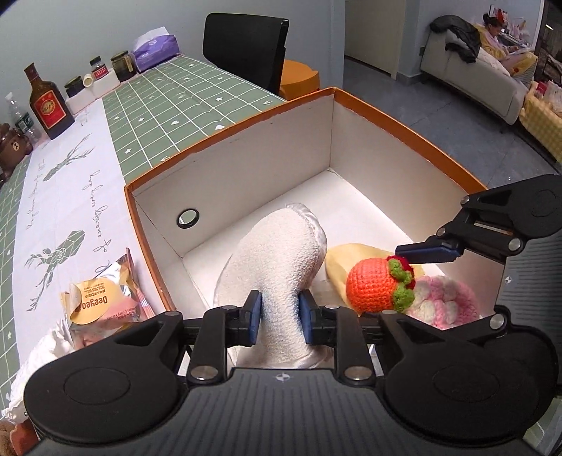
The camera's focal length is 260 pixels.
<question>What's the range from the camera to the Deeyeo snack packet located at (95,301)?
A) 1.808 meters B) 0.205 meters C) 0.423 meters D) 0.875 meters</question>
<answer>B</answer>
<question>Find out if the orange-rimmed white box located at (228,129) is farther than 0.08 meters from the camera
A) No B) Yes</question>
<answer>B</answer>
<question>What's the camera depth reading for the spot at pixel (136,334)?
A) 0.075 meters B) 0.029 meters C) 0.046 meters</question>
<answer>A</answer>
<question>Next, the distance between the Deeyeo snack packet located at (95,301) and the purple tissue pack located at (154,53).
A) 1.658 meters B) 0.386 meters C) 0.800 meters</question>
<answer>C</answer>
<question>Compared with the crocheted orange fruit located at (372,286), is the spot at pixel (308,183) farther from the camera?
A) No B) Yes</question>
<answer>B</answer>
